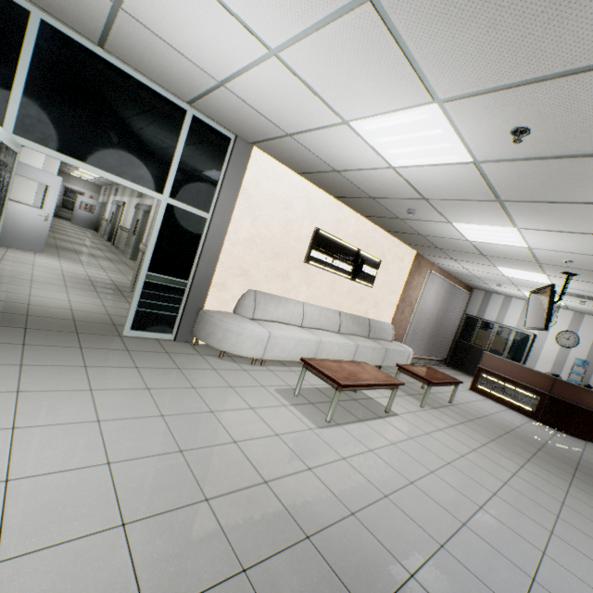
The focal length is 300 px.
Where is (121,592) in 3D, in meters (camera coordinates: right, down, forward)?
(-0.79, 1.34, 1.34)

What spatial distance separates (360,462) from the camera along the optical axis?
9.86ft

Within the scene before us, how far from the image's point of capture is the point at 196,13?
91.2 inches

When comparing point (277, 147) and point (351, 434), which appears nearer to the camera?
point (351, 434)

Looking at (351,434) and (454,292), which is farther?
(454,292)

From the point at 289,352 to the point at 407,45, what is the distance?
13.6ft

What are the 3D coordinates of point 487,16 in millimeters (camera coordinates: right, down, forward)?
(1059, -1551, 1641)

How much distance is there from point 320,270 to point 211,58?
4.10 m

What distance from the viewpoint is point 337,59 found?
2312 millimetres

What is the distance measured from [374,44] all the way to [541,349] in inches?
465

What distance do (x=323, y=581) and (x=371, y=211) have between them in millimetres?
5681

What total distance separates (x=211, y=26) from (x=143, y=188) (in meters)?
2.16

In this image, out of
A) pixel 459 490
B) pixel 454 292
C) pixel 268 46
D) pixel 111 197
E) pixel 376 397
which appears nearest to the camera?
pixel 268 46

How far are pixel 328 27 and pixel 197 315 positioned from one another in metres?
3.94

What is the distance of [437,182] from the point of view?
382 cm

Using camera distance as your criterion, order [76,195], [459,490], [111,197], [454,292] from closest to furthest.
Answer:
[459,490], [454,292], [111,197], [76,195]

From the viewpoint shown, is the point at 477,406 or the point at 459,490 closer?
the point at 459,490

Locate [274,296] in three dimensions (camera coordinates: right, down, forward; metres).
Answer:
(-0.41, 0.01, 5.52)

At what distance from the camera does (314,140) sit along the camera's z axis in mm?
3775

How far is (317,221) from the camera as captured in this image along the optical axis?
5.91 metres

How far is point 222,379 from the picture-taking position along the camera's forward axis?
3879 mm

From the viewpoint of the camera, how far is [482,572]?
6.98 ft

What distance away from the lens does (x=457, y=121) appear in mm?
2566
